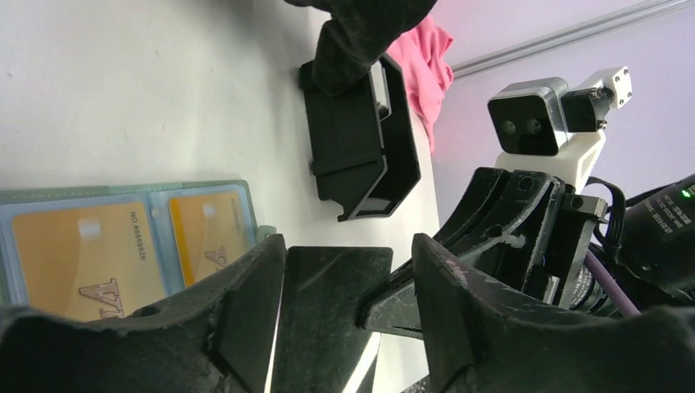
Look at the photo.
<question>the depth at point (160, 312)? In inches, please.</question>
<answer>approximately 3 inches</answer>
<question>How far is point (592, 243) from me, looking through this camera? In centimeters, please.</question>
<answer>approximately 22 centimeters</answer>
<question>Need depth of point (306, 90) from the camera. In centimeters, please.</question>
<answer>approximately 37 centimeters</answer>
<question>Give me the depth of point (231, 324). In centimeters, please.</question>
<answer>approximately 8 centimeters</answer>
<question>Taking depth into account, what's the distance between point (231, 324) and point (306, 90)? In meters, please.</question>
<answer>approximately 0.32 meters</answer>
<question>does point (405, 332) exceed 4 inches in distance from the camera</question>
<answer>yes</answer>
